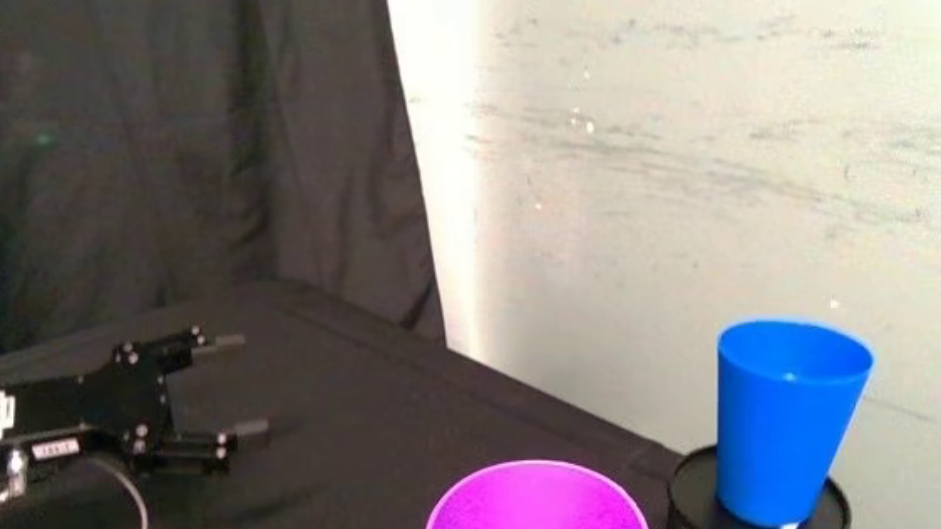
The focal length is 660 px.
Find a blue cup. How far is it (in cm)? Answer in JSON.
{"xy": [779, 410], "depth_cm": 26.9}
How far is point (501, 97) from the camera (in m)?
0.895
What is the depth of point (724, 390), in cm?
29.0
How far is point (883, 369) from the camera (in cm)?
63.9
